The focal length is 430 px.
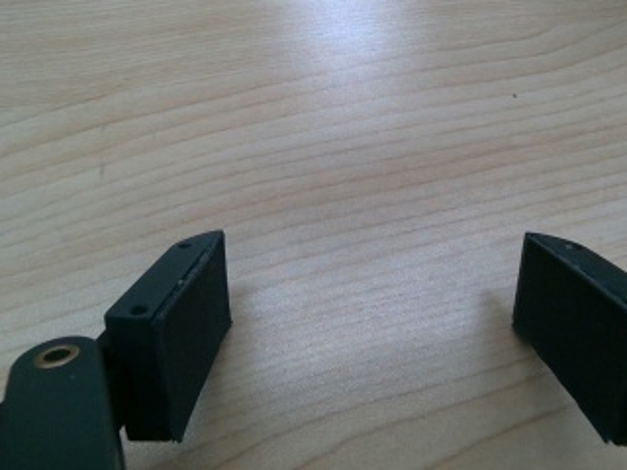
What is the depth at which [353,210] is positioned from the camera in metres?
0.121

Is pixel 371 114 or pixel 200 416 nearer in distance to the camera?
pixel 200 416

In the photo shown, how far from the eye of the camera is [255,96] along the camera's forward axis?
0.144 metres

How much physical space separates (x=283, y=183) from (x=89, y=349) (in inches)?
2.92

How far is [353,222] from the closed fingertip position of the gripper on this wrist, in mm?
13

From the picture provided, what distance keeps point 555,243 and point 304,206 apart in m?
0.066

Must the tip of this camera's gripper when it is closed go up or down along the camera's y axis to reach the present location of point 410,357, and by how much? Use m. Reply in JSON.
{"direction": "down", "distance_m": 0.022}

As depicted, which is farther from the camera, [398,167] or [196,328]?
[398,167]

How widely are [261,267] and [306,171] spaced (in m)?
0.033

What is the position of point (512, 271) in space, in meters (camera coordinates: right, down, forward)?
(0.053, 0.010, 0.110)

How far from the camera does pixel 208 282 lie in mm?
83

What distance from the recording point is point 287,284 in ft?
0.365

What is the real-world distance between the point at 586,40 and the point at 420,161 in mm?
89

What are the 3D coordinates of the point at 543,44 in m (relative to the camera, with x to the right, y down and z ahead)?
(0.085, -0.071, 0.152)

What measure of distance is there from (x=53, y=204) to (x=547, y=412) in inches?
5.56

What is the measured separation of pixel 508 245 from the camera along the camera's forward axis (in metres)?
0.113

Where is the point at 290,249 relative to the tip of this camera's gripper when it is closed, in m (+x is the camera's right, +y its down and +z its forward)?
(-0.021, -0.004, 0.003)

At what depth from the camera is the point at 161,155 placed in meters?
0.134

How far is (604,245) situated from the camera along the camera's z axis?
11.2cm

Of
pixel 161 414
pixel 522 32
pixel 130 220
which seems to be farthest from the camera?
pixel 522 32

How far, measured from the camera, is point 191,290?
0.247 ft

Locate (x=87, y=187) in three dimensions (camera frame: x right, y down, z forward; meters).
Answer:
(-0.067, -0.014, 0.129)

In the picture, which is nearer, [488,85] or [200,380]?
[200,380]

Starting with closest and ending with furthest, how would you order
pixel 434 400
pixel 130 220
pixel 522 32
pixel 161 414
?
pixel 161 414 < pixel 434 400 < pixel 130 220 < pixel 522 32

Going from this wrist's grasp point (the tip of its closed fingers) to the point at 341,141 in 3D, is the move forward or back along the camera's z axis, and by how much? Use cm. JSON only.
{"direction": "forward", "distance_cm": 2.0}

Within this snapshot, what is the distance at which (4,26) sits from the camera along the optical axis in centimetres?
16.9

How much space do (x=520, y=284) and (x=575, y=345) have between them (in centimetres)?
2.0
